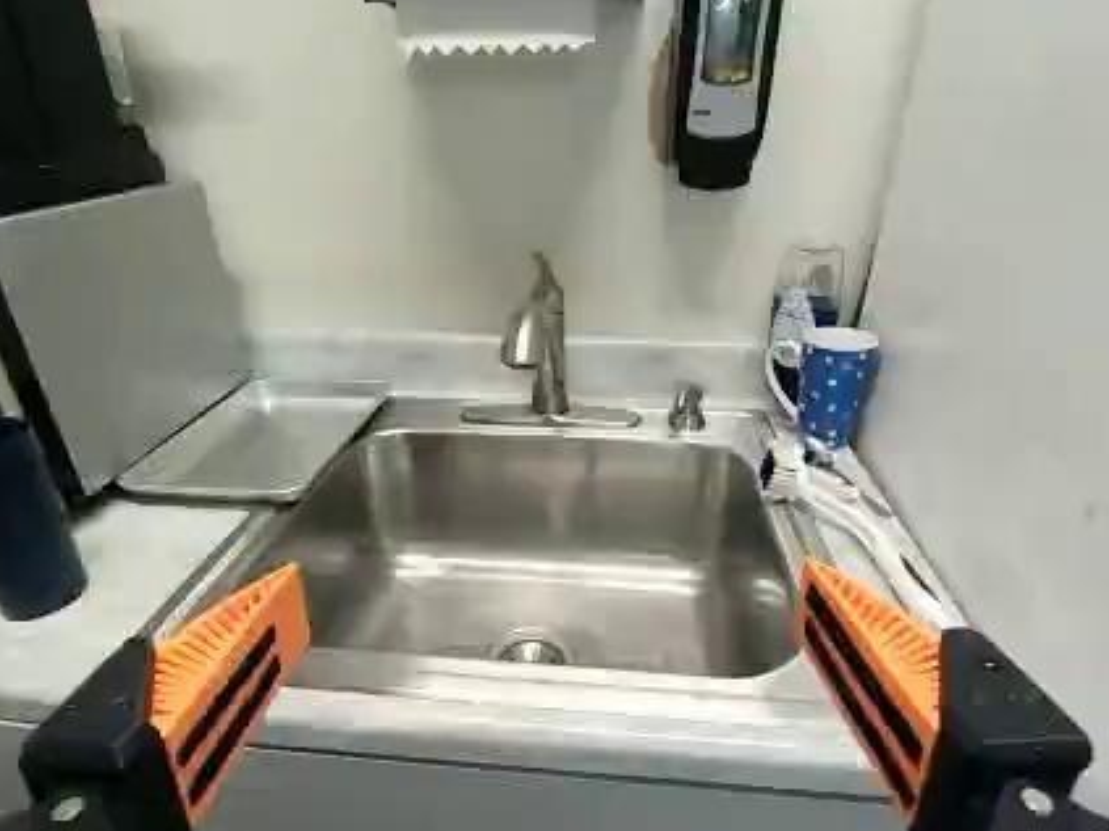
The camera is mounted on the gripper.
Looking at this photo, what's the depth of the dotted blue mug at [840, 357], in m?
Its depth is about 0.757 m.
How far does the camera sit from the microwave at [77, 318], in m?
It's 0.662 m away.
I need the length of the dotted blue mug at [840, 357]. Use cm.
Approximately 15.1 cm.
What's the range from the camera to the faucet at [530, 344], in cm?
The faucet at [530, 344] sits about 65.5 cm away.
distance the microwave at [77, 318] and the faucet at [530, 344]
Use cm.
Around 48.2 cm, point to point.
